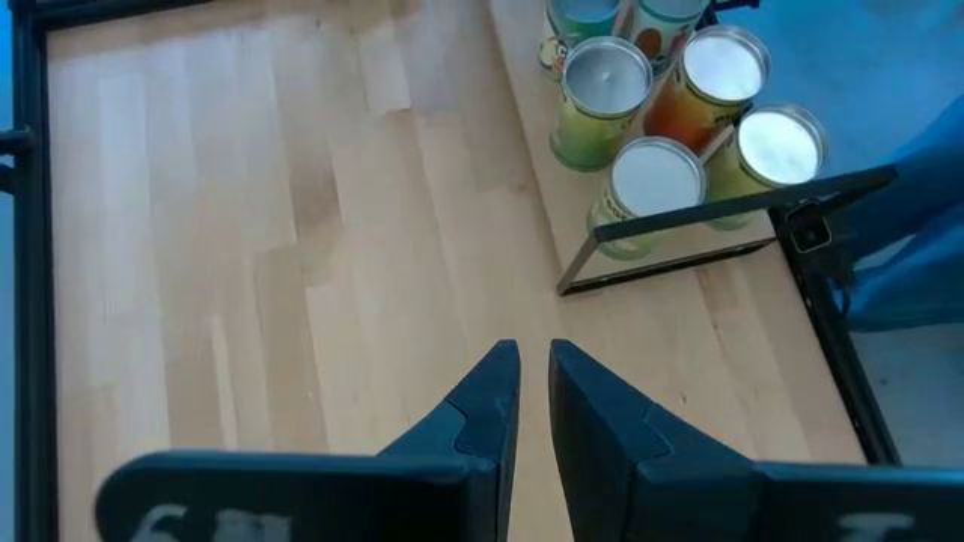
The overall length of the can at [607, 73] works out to 111 mm.
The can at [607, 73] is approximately 60 mm in width.
